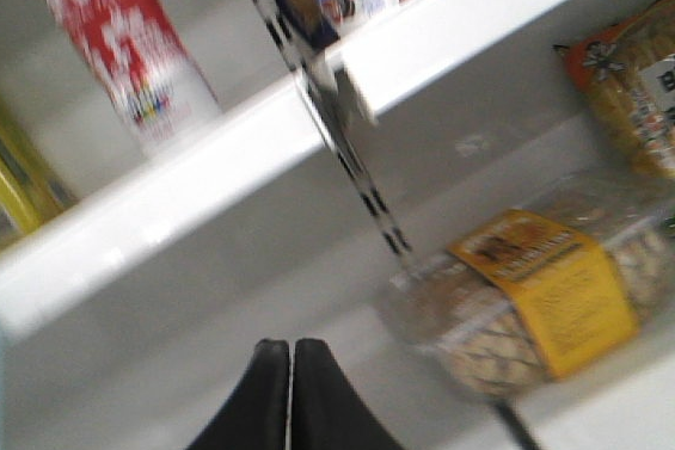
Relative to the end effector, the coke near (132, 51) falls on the left.
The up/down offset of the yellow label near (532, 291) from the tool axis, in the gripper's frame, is 120 millimetres down.
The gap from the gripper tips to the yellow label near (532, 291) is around 352 millimetres.
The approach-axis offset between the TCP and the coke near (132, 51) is 216 millimetres.
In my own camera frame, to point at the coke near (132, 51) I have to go up.
